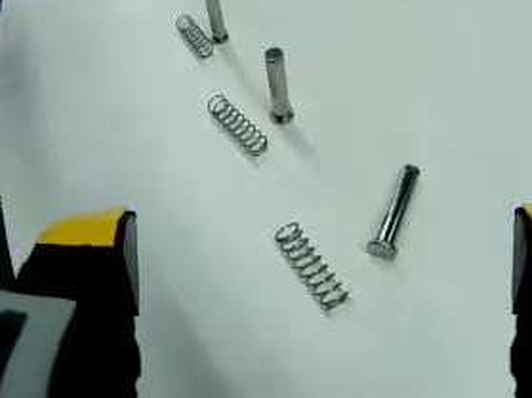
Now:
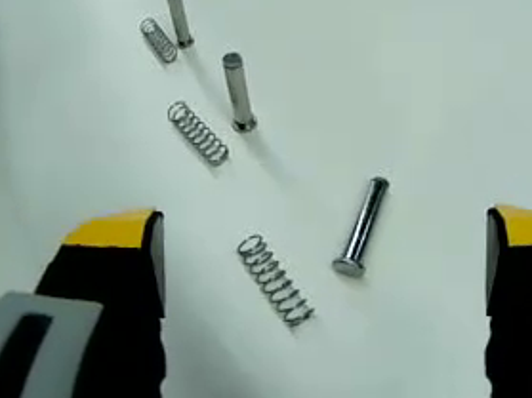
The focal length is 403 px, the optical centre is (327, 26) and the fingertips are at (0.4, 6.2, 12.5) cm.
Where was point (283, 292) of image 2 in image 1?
[319, 276]
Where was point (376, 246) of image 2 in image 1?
[408, 230]
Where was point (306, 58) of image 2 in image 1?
[339, 52]
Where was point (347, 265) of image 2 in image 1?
[381, 247]
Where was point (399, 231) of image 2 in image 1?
[429, 218]
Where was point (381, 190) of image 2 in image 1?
[413, 178]
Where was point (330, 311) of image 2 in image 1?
[364, 294]
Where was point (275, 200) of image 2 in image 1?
[312, 189]
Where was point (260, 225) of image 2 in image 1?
[297, 212]
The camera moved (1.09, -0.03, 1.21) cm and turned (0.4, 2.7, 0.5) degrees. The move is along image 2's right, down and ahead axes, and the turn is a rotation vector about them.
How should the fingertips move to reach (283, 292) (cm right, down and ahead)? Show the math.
Same point in image 1: (319, 276)
Lens distortion: too large to triangulate
Depth by eye ≈ 16.7 cm
Right of the camera ≈ -2.2 cm
Down from the camera ≈ 13.1 cm
Offset = (right, down, depth) - fingertips = (-2.2, 13.1, 16.7) - (0.4, 6.2, 12.5) = (-2.6, 6.9, 4.2) cm
Between the fingers? no
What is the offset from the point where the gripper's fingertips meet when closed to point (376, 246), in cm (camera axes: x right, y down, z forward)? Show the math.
Same point in image 1: (408, 230)
Lens distortion: too large to triangulate
Depth by eye ≈ 18.8 cm
Right of the camera ≈ 2.6 cm
Down from the camera ≈ 11.5 cm
Offset = (right, down, depth) - fingertips = (2.6, 11.5, 18.8) - (0.4, 6.2, 12.5) = (2.2, 5.3, 6.3) cm
Between the fingers? no
